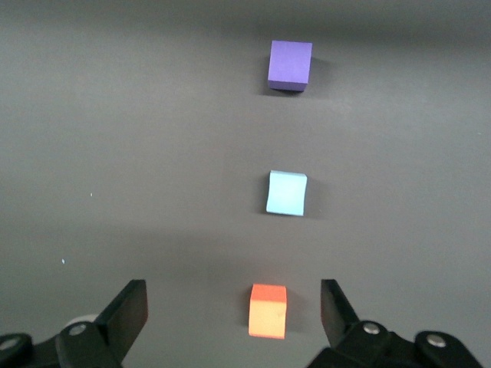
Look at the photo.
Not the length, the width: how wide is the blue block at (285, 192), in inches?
The span of the blue block at (285, 192) from edge to edge is 2.4 in.
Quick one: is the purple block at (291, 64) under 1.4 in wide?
No.
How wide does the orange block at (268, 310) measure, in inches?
The real width of the orange block at (268, 310) is roughly 2.5 in.
